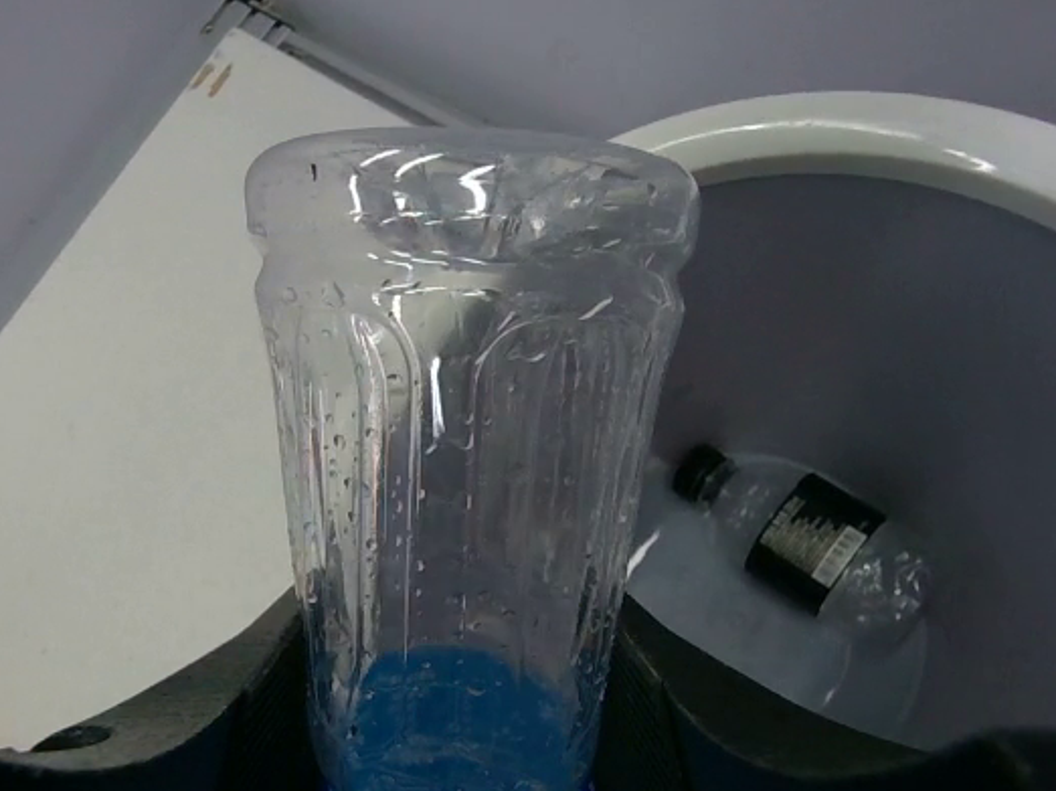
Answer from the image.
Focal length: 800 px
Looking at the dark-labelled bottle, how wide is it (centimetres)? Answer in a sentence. I'd say 6.5cm.
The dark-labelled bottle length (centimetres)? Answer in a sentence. I'd say 14.4cm.
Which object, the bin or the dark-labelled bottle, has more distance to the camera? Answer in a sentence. The dark-labelled bottle sits farther back.
